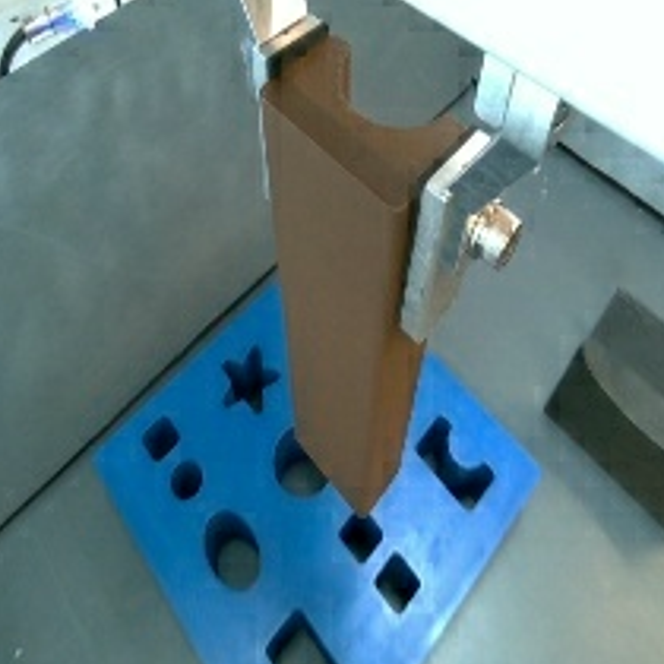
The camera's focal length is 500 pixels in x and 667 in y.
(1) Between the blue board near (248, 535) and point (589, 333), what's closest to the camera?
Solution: The blue board near (248, 535)
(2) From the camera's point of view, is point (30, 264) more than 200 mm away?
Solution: Yes
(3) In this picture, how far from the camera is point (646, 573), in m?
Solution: 0.360 m
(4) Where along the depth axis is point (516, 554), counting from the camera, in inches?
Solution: 14.4 in
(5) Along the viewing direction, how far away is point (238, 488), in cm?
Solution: 33.4 cm
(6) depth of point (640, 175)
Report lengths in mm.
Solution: 517 mm
